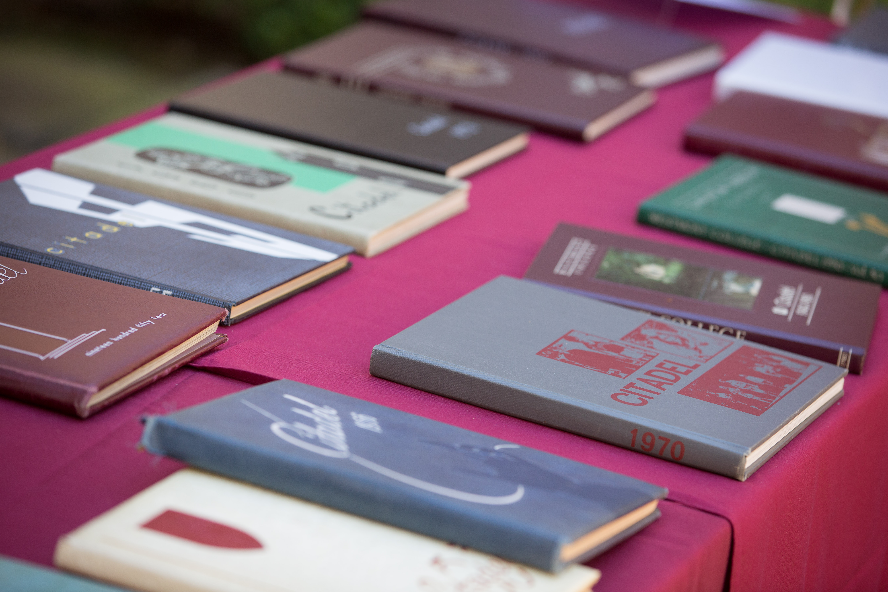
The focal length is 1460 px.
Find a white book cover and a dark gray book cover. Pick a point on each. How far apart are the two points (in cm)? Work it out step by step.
White book cover: pixel (269, 180), depth ≈ 107.8 cm
Dark gray book cover: pixel (408, 472), depth ≈ 73.0 cm
Offset in the image plane ≈ 20.5 cm
Depth offset = 107.8 − 73.0 = 34.8 cm
Total distance = √(offset in the image plane² + depth offset²) = √(20.5² + 34.8²) = 40.4 cm
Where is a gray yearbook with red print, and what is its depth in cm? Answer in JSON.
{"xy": [612, 375], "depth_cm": 85.0}
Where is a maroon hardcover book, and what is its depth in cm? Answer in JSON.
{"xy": [471, 80], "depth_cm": 136.1}
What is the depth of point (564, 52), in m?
1.470
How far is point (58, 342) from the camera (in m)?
0.818
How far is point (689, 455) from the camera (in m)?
0.804
